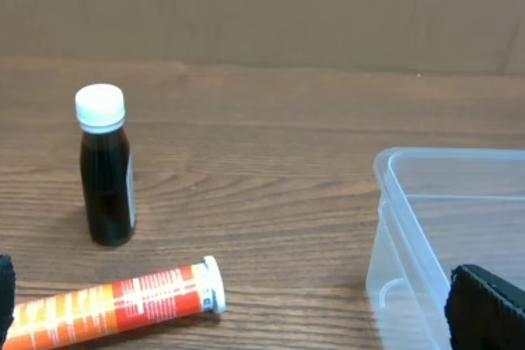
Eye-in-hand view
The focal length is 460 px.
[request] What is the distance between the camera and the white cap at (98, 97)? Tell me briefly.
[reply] I'd say 285 millimeters.
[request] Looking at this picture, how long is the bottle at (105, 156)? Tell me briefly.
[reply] It measures roughly 116 millimeters.
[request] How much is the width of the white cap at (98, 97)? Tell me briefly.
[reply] 29 millimeters, roughly.
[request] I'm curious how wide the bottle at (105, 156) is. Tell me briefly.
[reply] About 32 millimeters, judging by the image.
